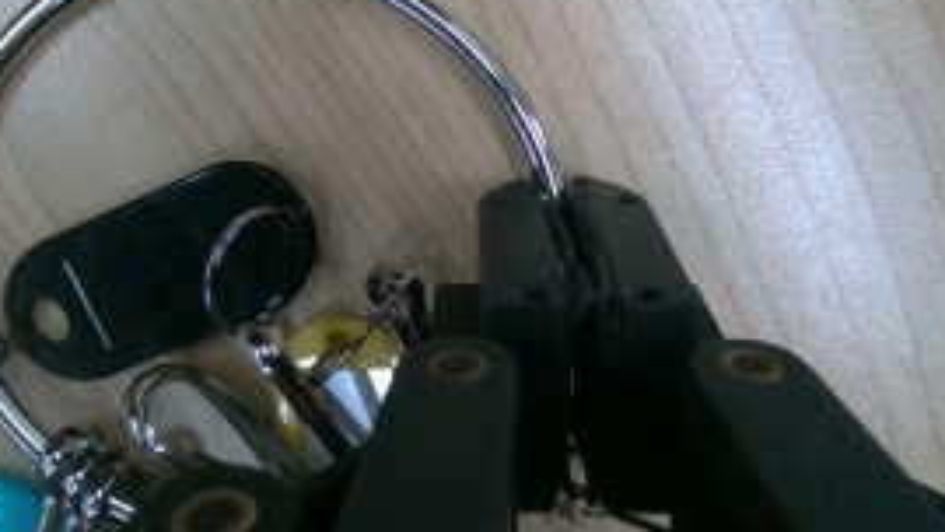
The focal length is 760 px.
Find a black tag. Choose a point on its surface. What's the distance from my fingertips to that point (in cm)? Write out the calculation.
Where the fingertips would meet: at (551, 257), depth ≈ 11.2 cm
Black tag: at (103, 299), depth ≈ 10.6 cm
Forward = object depth - fingertip depth = 10.6 - 11.2 = -0.6 cm
Right of the fingertips ≈ -6.3 cm
Down from the fingertips ≈ 0.6 cm
Straight-line distance = √(forward² + right² + down²) = √((-0.6)² + (-6.3)² + 0.6²) = 6.4 cm
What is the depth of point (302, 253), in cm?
10.4
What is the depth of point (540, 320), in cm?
7.4
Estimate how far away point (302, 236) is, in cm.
10.4
